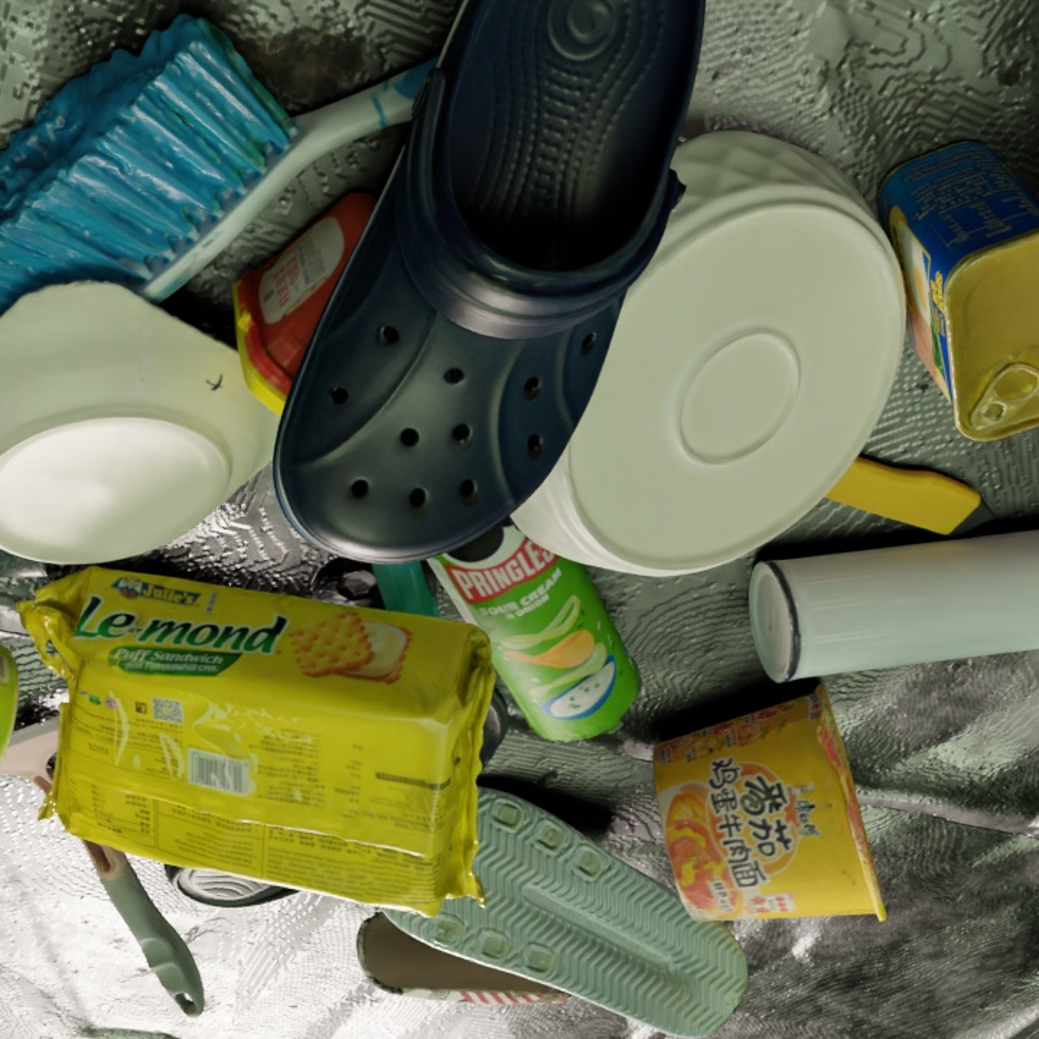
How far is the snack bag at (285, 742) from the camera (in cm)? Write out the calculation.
Edge pixels: (19, 613), (494, 688)
True size across the line of sight ≈ 24.3 cm
Size in pixels = √((494 - 19)² + (688 - 613)²) = 481 px
Focal length ≈ 1320 px
Depth = focal length · true size / size in pixels = 1320 · 24.3 / 481 = 66.7 cm
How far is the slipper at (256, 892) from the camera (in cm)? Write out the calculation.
Edge pixels: (184, 895), (511, 722)
True size across the line of sight ≈ 22.1 cm
Size in pixels = √((511 - 184)² + (895 - 722)²) = 370 px
Depth = focal length · true size / size in pixels = 1320 · 22.1 / 370 = 78.8 cm
